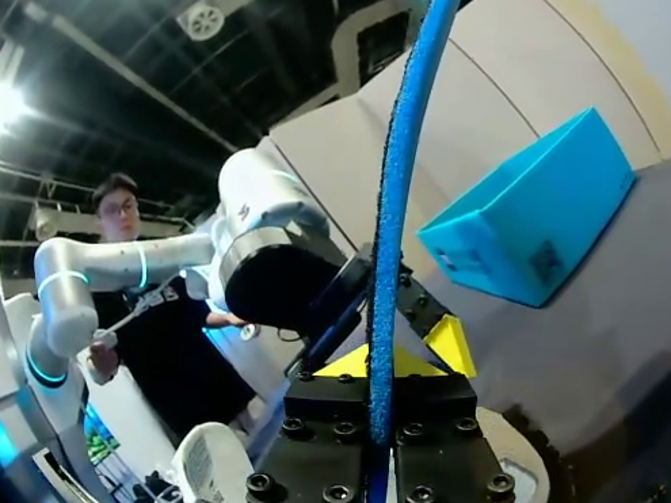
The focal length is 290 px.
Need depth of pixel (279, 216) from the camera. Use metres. Maybe 0.26m.
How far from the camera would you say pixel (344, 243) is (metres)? That's 1.61m.
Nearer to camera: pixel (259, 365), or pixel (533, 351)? Pixel (533, 351) is closer.
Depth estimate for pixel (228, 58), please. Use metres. Roughly 3.58m from the viewpoint.
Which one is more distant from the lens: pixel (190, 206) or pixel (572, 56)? Looks like pixel (190, 206).
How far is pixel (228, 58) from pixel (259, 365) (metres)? About 4.36m, straight-line.
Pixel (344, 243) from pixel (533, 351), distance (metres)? About 1.40m apart.
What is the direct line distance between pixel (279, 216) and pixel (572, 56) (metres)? Close to 2.18m.
